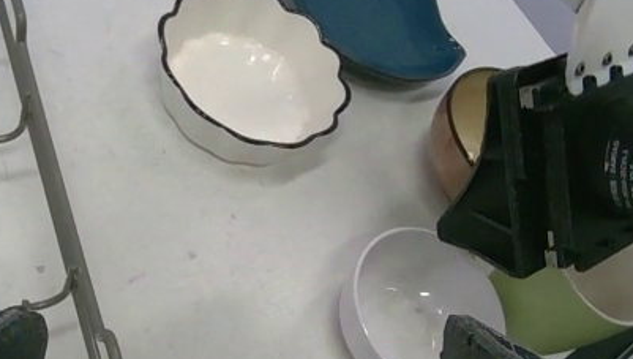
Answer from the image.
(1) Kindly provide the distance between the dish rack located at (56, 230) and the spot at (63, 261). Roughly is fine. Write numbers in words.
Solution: Two centimetres
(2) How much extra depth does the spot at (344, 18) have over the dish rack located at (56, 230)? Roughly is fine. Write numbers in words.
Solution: Twenty centimetres
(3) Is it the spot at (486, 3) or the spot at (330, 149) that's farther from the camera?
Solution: The spot at (486, 3)
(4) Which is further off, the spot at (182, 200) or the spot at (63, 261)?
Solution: The spot at (182, 200)
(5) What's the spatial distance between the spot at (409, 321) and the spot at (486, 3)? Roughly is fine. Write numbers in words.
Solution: Thirty-nine centimetres
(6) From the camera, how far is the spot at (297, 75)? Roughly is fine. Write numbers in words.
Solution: Fifty-three centimetres
